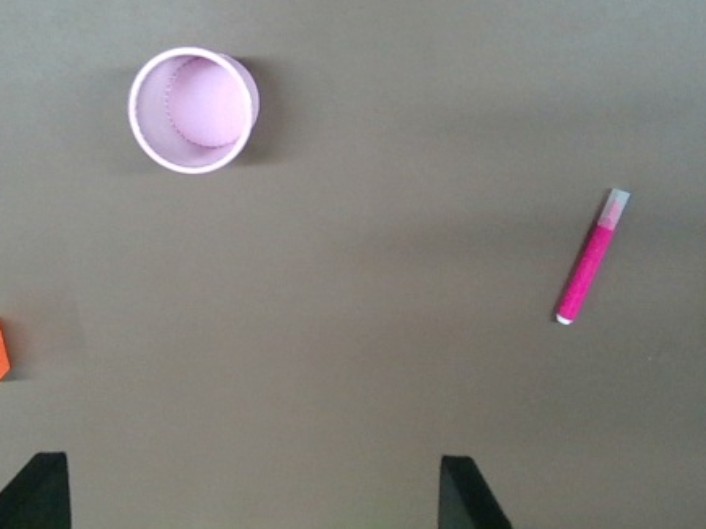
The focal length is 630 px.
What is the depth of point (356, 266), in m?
0.585
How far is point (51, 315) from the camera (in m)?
0.609
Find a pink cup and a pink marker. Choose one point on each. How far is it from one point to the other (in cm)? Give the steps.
Pink cup: at (193, 104), depth ≈ 54.1 cm
Pink marker: at (607, 221), depth ≈ 55.7 cm
Gap across the image ≈ 37.9 cm
Depth gap = 55.7 − 54.1 = 1.6 cm
Distance = √(gap across the image² + depth gap²) = √(37.9² + 1.6²) = 37.9 cm
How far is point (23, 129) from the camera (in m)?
0.555
